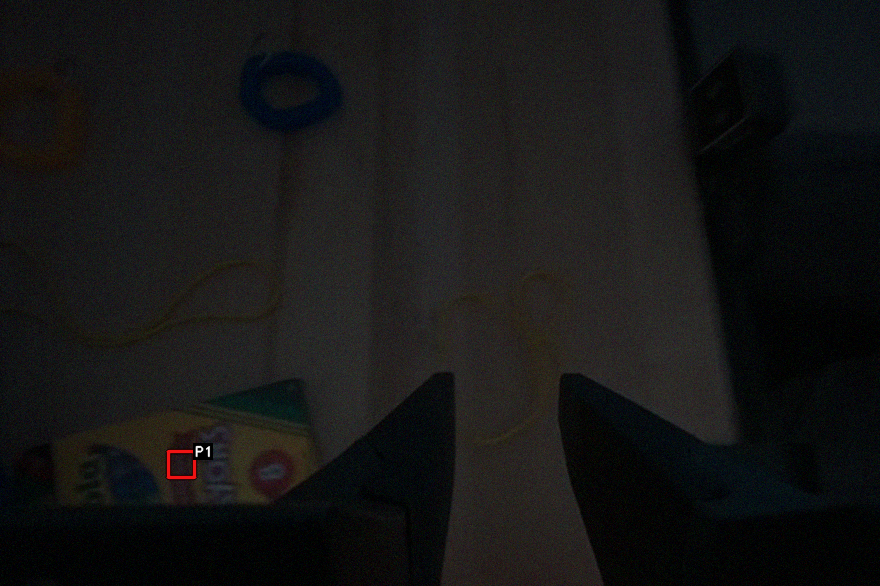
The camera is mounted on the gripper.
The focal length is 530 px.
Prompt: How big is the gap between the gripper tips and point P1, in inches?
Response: Something like 6.2 in.

